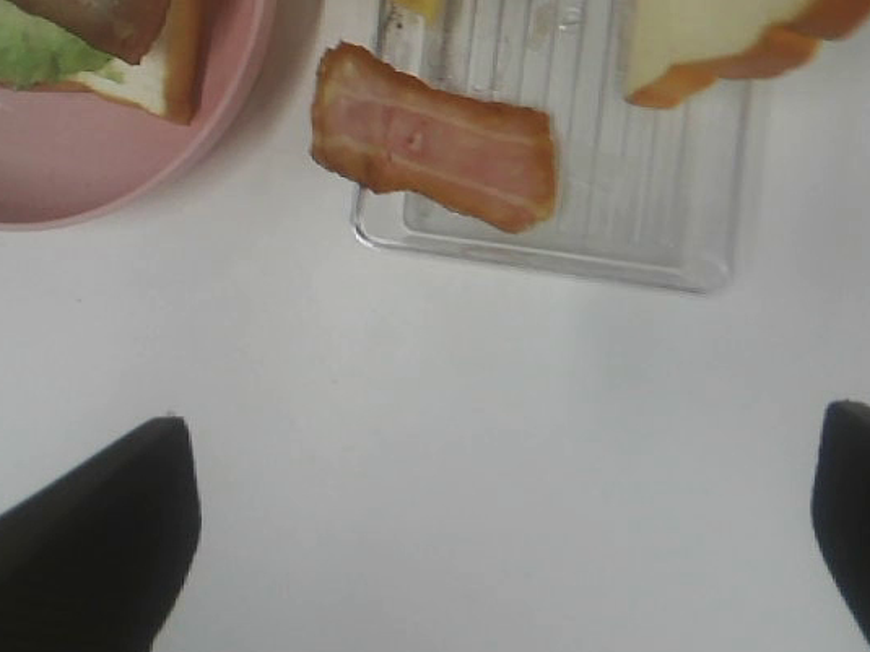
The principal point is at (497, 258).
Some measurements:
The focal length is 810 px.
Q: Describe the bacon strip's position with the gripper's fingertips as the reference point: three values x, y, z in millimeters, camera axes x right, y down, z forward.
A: (-23, -74, 175)
